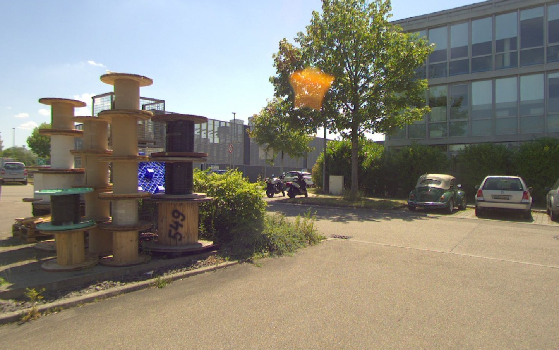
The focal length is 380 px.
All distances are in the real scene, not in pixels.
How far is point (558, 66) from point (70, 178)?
24.3 meters

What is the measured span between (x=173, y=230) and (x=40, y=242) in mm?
2654

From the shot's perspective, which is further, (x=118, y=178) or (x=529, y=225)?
(x=529, y=225)

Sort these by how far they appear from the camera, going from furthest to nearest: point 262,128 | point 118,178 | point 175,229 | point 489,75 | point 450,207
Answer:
point 262,128 → point 489,75 → point 450,207 → point 175,229 → point 118,178

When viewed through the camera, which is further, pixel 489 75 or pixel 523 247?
pixel 489 75

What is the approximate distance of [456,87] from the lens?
25175 millimetres

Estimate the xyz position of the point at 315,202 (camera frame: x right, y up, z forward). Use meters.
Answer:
(1.54, -1.13, 16.73)

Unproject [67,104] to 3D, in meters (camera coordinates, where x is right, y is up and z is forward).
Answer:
(-3.88, 1.25, 6.79)

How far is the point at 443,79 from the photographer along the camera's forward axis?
24.2 metres

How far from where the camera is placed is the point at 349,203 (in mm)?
16280

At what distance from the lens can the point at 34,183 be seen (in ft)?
24.9

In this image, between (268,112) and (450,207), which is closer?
(450,207)

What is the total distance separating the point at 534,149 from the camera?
728 inches

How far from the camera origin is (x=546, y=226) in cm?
1185

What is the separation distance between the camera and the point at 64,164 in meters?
6.76

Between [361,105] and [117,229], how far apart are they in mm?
16832

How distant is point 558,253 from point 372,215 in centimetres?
586

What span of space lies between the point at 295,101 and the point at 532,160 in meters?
11.2

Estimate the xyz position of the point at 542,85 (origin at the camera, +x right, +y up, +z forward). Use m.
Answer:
(14.36, 4.74, 21.89)

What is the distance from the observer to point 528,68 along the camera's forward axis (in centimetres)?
2194

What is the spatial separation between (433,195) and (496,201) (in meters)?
2.00

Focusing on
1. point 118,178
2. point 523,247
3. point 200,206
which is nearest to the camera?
point 118,178

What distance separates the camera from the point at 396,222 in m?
11.8
